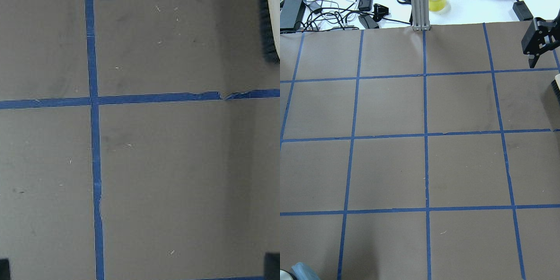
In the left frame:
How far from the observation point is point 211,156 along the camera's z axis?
528 millimetres

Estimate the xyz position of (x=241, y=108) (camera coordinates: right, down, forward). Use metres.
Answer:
(0.124, -0.039, 0.522)

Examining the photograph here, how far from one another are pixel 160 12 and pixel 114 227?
26.9 cm

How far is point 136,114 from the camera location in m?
0.508

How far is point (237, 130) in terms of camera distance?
0.526 meters

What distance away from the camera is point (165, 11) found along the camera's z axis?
0.491 m

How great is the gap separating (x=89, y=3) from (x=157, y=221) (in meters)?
0.280

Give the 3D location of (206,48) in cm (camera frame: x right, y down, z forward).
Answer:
(7.9, -11.0, 50.4)

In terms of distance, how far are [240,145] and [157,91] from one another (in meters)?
0.124

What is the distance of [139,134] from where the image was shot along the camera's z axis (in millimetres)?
513

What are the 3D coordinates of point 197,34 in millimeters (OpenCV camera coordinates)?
(68, -126, 500)

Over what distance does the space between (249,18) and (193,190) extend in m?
0.220

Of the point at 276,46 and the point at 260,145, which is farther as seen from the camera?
the point at 260,145

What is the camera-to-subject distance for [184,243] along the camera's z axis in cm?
54.4

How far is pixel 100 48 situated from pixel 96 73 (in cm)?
2.9

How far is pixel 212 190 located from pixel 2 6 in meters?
0.339

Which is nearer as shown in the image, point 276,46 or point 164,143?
point 276,46

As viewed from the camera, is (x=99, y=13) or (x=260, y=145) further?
(x=260, y=145)

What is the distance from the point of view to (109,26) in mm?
486

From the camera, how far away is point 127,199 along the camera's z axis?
0.526m

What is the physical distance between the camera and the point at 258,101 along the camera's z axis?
0.523 meters
